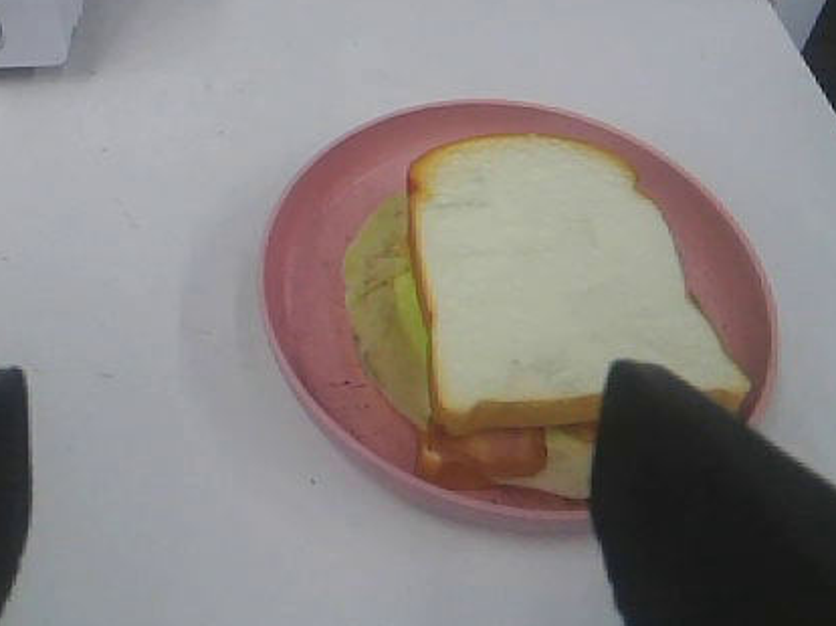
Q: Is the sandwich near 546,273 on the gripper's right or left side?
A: right
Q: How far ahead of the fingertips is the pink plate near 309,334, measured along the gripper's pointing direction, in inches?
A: 10.8
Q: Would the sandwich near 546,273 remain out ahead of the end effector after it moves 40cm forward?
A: Nope
